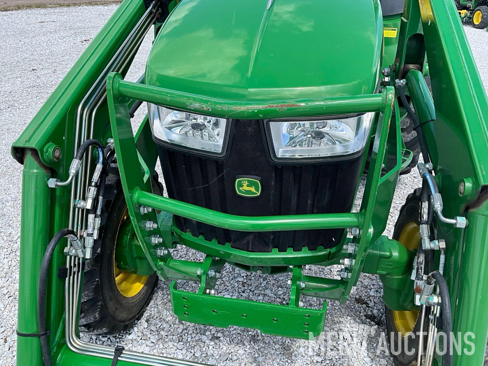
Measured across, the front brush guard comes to 2 feet.
